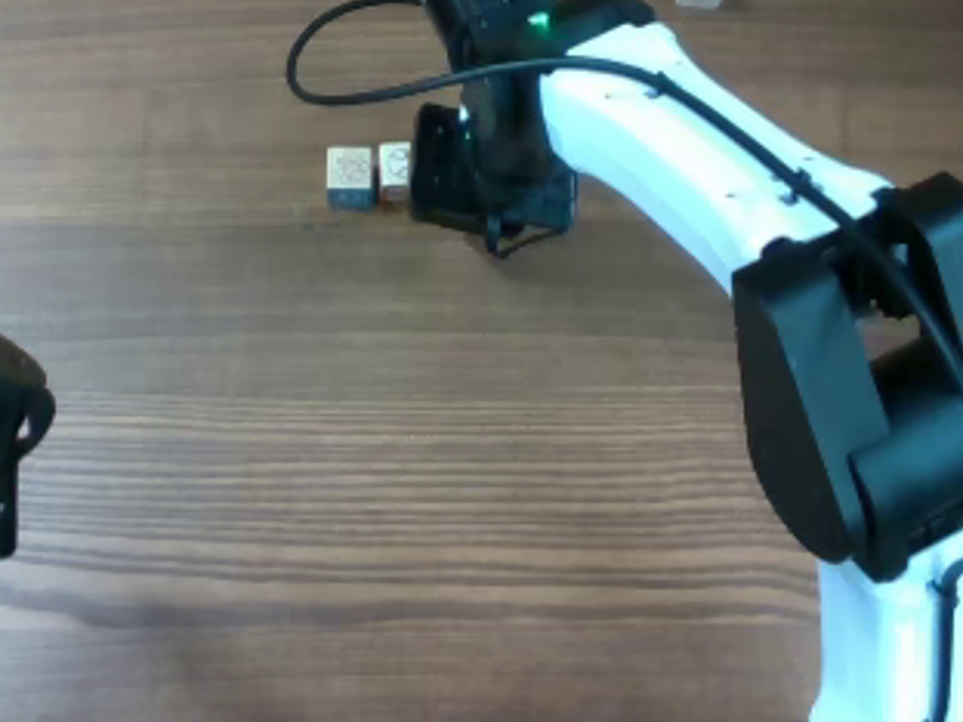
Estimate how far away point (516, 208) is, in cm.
83.3
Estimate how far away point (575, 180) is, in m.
0.847
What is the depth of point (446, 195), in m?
0.831
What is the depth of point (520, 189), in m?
0.799
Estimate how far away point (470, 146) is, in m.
0.801
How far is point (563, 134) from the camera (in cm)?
65.2
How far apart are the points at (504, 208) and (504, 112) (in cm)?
15.8
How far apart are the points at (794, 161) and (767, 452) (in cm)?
11.3
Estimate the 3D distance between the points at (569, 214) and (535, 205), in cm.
2.1
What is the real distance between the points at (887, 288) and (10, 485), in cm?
34.7
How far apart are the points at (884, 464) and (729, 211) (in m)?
0.109
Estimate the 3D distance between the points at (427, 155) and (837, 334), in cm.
37.6
